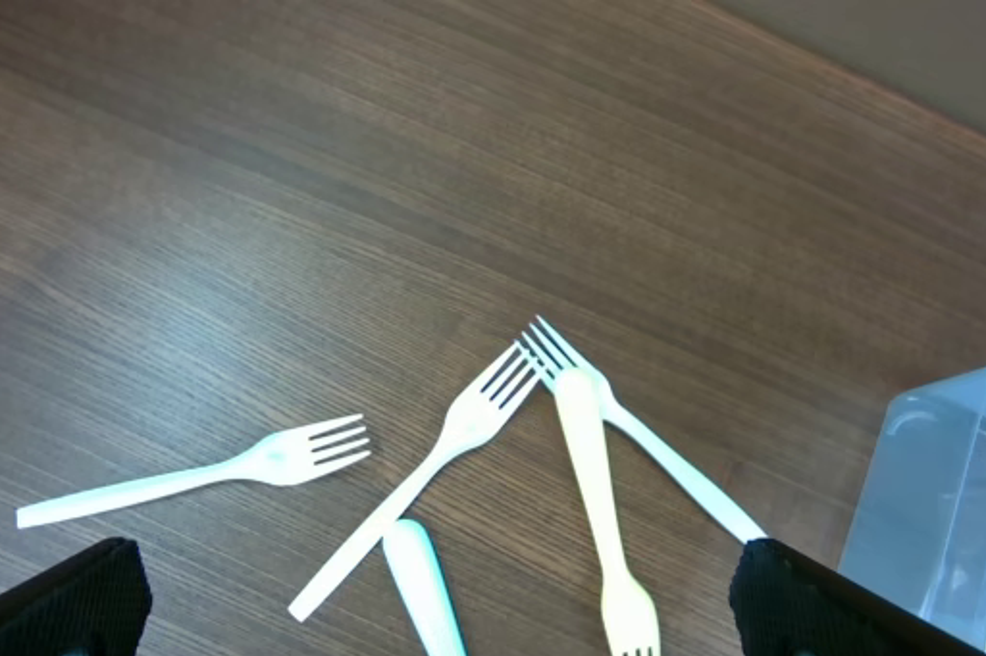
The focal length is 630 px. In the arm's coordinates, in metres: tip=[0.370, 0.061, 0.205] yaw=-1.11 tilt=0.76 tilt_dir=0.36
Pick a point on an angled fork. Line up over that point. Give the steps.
Angled fork: at (293, 458)
Going straight down, the gripper lands at: (400, 547)
Error right in the picture ≈ -0.053 m
Error up in the picture ≈ 0.041 m
Picture right, in the arm's axes = (cos(yaw), sin(yaw)) = (cos(-1.11), sin(-1.11)) = (0.445, -0.896)
Picture up, in the arm's axes = (-sin(yaw), cos(yaw)) = (0.896, 0.445)
Move = error right × picture right + error up × picture up = -0.053 × (0.445, -0.896) + 0.041 × (0.896, 0.445) = (0.013, 0.066) m
Target = tip + move = (0.370, 0.061) + (0.013, 0.066) = (0.383, 0.127) m
Distance to move = √(0.013² + 0.066²) = 0.067 m
Lined up already (within 0.02 m)? 0.067 ≥ 0.02, so no
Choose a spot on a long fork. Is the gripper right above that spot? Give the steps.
Long fork: at (490, 401)
Going straight down, the gripper lands at: (400, 547)
Error right in the picture ≈ 0.044 m
Error up in the picture ≈ 0.073 m
Picture right, in the arm's axes = (cos(yaw), sin(yaw)) = (cos(-1.11), sin(-1.11)) = (0.445, -0.896)
Picture up, in the arm's axes = (-sin(yaw), cos(yaw)) = (0.896, 0.445)
Move = error right × picture right + error up × picture up = 0.044 × (0.445, -0.896) + 0.073 × (0.896, 0.445) = (0.085, -0.007) m
Target = tip + move = (0.370, 0.061) + (0.085, -0.007) = (0.455, 0.054) m
Distance to move = √(0.085² + (-0.007)²) = 0.085 m
Lined up (within 0.02 m)? 0.085 ≥ 0.02, so no
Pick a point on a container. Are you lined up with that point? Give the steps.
Container: at (952, 549)
Going straight down, the gripper lands at: (400, 547)
Error right in the picture ≈ 0.231 m
Error up in the picture ≈ 0.000 m
Picture right, in the arm's axes = (cos(yaw), sin(yaw)) = (cos(-1.11), sin(-1.11)) = (0.445, -0.896)
Picture up, in the arm's axes = (-sin(yaw), cos(yaw)) = (0.896, 0.445)
Move = error right × picture right + error up × picture up = 0.231 × (0.445, -0.896) + 0.000 × (0.896, 0.445) = (0.103, -0.207) m
Target = tip + move = (0.370, 0.061) + (0.103, -0.207) = (0.473, -0.146) m
Distance to move = √(0.103² + (-0.207)²) = 0.231 m
Lined up (within 0.02 m)? 0.231 ≥ 0.02, so no
